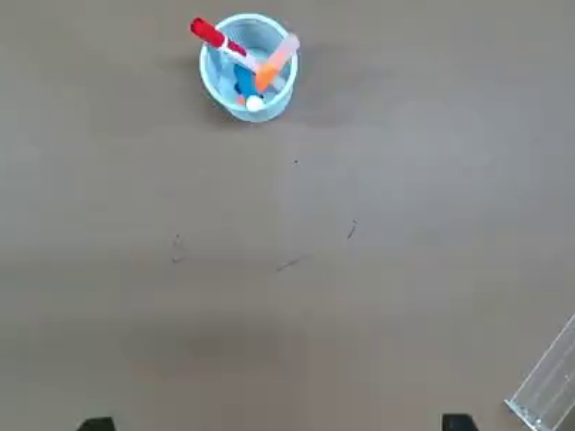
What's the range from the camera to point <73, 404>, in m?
Around 0.630 metres.
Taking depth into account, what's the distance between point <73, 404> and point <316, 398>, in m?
I'd say 0.276 metres.
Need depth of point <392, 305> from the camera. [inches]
It's 24.0 inches away.
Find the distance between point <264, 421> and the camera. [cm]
62.1 centimetres from the camera.
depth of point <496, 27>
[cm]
Its depth is about 59.8 centimetres.
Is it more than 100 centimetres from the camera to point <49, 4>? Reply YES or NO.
NO
